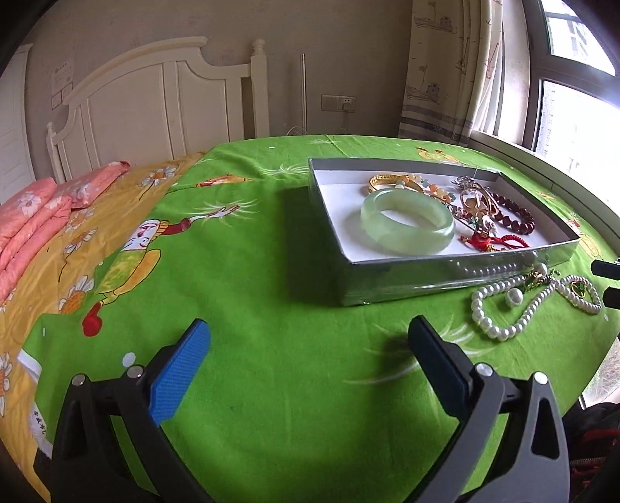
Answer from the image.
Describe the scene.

A shallow box of bracelets and other jewelry sits on a bright green cloth with cartoon prints, with a string of white beads spilling over its edge. Behind it is a bed with a cream headboard, orange-yellow bedding and pink pillows or folded fabric. A curtained window is on the right, and two dark gripper fingers reach in from the bottom.

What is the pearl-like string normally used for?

Wearing as jewelry.

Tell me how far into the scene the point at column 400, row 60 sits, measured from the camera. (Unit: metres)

It's 0.871 m away.

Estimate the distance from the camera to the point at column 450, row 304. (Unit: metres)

That's 0.126 m.

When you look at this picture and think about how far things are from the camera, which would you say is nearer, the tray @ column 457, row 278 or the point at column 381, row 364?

That would be the point at column 381, row 364.

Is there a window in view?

Yes, at the right.

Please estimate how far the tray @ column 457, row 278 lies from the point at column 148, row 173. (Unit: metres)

Approximately 1.218 m.

